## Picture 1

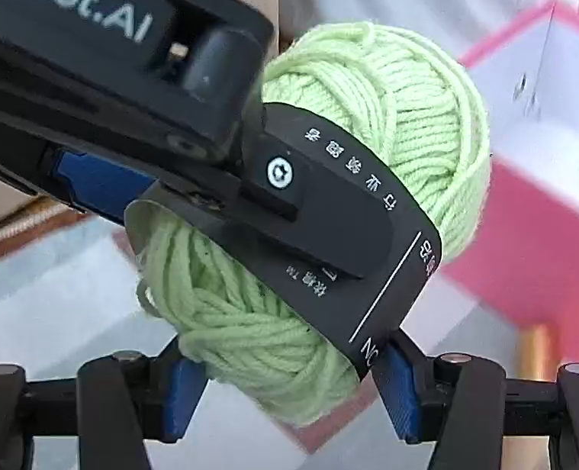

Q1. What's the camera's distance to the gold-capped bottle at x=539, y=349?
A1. 28.9 centimeters

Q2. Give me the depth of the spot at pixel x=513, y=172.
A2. 26.1 centimeters

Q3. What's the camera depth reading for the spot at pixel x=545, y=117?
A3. 44.8 centimeters

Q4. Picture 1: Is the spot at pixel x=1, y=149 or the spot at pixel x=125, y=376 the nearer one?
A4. the spot at pixel x=125, y=376

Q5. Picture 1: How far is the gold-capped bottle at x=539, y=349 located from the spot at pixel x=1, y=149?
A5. 27.8 centimeters

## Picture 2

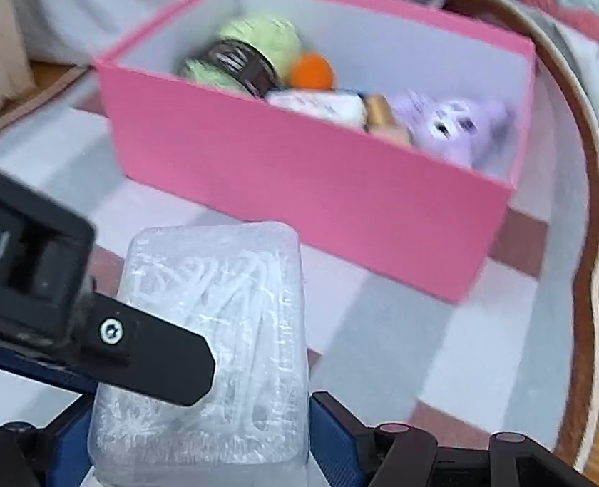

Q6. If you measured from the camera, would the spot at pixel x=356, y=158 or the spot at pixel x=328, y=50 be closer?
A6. the spot at pixel x=356, y=158

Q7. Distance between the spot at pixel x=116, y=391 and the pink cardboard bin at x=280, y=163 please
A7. 23.0 centimeters

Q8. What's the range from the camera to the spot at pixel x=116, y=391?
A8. 11.7 centimeters

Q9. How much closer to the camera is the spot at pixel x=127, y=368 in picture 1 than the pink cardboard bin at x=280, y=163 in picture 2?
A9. 23.4 centimeters

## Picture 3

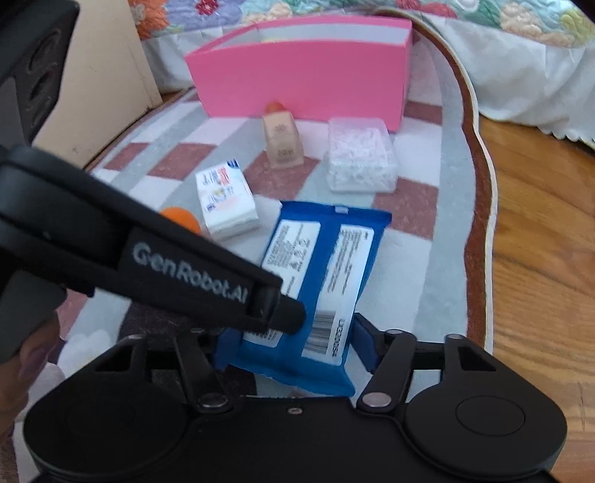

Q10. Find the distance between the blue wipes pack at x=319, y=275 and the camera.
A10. 16.2 centimeters

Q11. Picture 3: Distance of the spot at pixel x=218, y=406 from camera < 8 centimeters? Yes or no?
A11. yes

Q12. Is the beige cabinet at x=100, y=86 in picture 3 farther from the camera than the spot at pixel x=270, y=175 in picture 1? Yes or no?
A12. yes

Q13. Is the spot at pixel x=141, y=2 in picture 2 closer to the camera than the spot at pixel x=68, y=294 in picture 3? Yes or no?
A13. no

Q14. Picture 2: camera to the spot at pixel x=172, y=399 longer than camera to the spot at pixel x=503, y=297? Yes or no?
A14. no

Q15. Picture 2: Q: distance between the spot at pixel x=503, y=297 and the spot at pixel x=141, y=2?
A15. 45.3 centimeters

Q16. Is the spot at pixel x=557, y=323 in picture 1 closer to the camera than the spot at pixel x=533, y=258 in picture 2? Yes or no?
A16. yes

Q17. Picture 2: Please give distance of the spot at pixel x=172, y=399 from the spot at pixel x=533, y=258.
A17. 35.1 centimeters

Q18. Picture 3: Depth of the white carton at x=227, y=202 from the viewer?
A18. 21.4 centimeters

